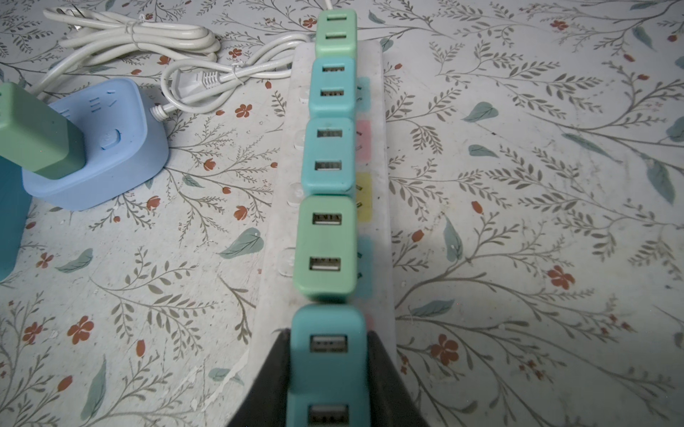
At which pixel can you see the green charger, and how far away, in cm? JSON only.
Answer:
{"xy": [325, 244], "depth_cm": 9.9}

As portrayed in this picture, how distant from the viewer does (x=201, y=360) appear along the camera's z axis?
0.154 m

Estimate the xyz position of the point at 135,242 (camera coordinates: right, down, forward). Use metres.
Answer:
(-0.152, 0.025, 0.189)

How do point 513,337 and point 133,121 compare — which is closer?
point 513,337

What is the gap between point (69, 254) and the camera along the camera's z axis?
0.619 feet

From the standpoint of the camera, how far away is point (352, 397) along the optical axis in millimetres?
62

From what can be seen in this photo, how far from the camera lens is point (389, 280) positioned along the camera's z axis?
0.446 ft

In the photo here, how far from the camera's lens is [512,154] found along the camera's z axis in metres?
0.193

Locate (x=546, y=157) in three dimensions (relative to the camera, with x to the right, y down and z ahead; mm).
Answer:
(173, -38, 190)

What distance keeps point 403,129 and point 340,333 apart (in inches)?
7.05

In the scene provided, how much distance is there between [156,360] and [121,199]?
128 millimetres

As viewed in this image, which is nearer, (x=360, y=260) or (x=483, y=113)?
(x=360, y=260)

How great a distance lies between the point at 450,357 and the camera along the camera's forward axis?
145mm

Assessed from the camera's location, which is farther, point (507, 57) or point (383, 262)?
point (507, 57)

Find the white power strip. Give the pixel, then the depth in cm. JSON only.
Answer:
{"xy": [281, 221], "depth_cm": 15.4}

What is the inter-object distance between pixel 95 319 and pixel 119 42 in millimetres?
255

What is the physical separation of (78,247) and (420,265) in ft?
0.865

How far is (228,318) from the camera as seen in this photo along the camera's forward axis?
0.534 ft

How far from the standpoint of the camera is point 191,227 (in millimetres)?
190
